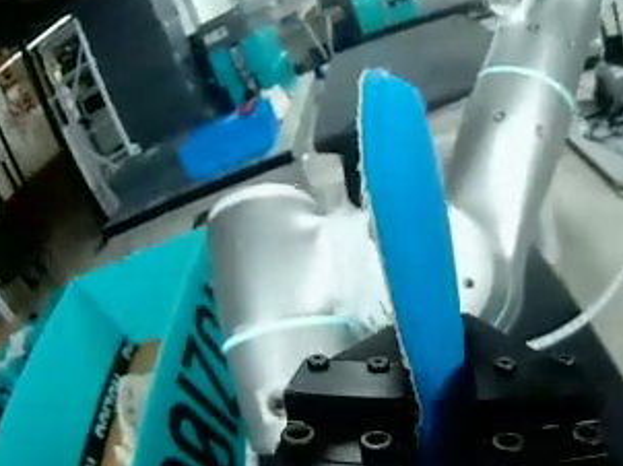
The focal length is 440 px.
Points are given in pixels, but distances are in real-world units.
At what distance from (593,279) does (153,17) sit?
1.845 metres

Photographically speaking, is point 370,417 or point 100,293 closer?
point 370,417

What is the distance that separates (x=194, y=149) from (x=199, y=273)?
953mm

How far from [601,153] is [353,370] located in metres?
1.940

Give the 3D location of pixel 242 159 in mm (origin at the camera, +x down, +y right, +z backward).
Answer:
(-219, -221, -1346)

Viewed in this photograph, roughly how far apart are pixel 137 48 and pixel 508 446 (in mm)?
1776

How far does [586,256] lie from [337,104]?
100.9cm

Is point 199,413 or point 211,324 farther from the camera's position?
point 211,324

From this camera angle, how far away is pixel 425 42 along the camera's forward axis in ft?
5.295

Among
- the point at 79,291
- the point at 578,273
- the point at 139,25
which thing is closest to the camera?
the point at 79,291

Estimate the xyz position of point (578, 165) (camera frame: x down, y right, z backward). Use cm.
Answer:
(-28.2, 119.1, -168.1)

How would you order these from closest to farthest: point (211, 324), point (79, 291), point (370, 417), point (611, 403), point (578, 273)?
point (370, 417) → point (611, 403) → point (211, 324) → point (79, 291) → point (578, 273)

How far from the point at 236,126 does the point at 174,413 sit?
3.538 ft

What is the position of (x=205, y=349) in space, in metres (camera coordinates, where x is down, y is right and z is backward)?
(0.126, -0.120, -0.454)

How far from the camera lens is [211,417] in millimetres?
407

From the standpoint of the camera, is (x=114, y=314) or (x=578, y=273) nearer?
(x=114, y=314)

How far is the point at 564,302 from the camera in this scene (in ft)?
1.339

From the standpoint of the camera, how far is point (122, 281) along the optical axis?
616 millimetres

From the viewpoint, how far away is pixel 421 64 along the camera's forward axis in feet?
4.420

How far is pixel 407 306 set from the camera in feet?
0.298

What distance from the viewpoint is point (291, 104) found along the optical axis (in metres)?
1.608

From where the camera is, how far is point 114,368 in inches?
24.53

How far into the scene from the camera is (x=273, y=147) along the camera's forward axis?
1.311 m
